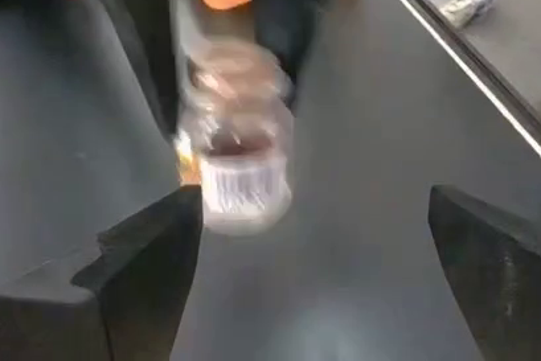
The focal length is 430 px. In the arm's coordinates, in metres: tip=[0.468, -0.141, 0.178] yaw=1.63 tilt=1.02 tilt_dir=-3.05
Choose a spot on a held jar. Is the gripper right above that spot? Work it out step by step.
Held jar: pixel (236, 150)
Spot straight below the gripper: (309, 347)
Error right in the image ≈ -0.025 m
Error up in the image ≈ 0.031 m
Image right, in the arm's axes = (cos(yaw), sin(yaw)) = (cos(1.63), sin(1.63)) = (-0.059, 0.998)
Image up, in the arm's axes = (-sin(yaw), cos(yaw)) = (-0.998, -0.059)
Move = error right × image right + error up × image up = -0.025 × (-0.059, 0.998) + 0.031 × (-0.998, -0.059) = (-0.029, -0.027) m
Target = tip + move = (0.468, -0.141) + (-0.029, -0.027) = (0.439, -0.168) m
Length of the move = √((-0.029)² + (-0.027)²) = 0.040 m
Lined up (within 0.02 m)? 0.040 ≥ 0.02, so no
